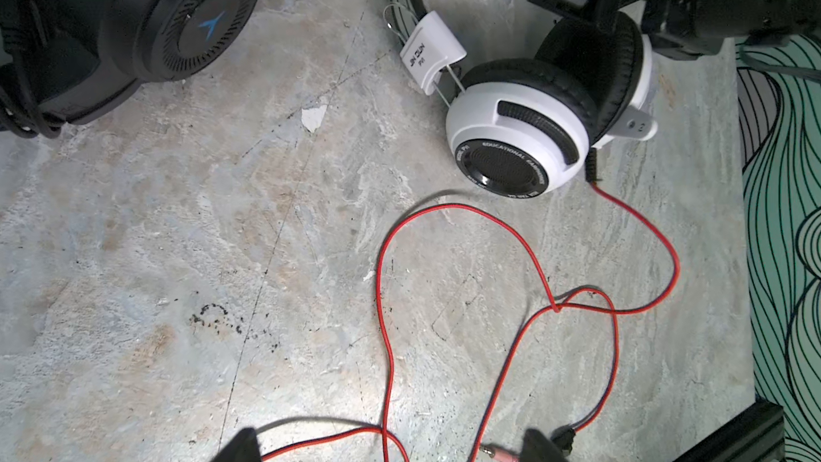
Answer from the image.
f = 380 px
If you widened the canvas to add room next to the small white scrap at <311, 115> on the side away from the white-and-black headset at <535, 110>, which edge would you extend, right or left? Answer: left
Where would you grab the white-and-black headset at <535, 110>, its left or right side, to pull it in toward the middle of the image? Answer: left
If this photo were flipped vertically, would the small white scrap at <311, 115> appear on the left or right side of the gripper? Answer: left
